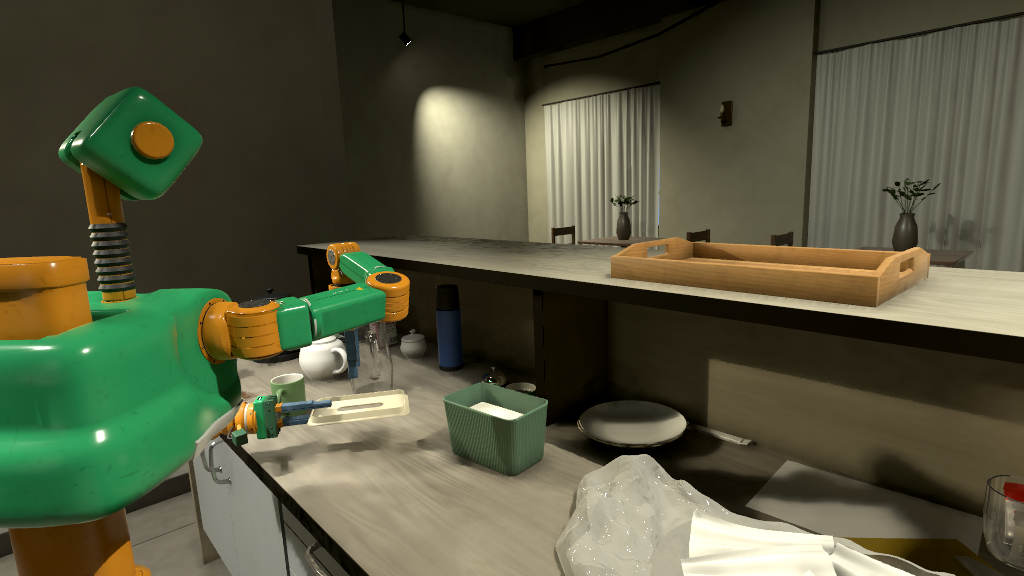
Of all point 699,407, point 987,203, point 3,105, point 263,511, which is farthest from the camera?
point 987,203

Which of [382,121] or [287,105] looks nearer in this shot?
[287,105]

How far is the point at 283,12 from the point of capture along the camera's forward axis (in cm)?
257.5

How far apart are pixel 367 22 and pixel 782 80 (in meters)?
4.290

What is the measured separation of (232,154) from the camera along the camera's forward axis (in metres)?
2.491

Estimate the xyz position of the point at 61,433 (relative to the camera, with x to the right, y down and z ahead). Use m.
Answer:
(-0.460, 0.148, 0.558)

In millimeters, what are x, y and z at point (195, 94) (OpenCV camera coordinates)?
(-1370, -838, 2369)

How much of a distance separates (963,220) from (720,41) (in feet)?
8.679

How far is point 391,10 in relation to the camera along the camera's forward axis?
6156mm

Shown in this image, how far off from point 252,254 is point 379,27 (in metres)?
4.438

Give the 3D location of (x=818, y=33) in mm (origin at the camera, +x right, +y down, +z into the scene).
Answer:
(2716, -2255, 4849)

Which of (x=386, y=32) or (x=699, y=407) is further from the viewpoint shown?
(x=386, y=32)

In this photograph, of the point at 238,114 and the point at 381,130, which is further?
the point at 381,130

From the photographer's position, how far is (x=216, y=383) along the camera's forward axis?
0.784m

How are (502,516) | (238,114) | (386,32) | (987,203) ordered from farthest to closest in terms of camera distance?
(386,32) → (987,203) → (238,114) → (502,516)

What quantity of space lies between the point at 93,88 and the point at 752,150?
5105mm

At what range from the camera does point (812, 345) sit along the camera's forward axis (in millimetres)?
1034

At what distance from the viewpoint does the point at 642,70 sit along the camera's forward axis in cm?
620.4

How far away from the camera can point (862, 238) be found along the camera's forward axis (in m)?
4.791

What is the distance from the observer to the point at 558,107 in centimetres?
708.9

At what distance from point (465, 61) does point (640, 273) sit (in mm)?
6557

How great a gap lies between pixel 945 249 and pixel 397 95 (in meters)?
5.503

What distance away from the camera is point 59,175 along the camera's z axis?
2094 millimetres
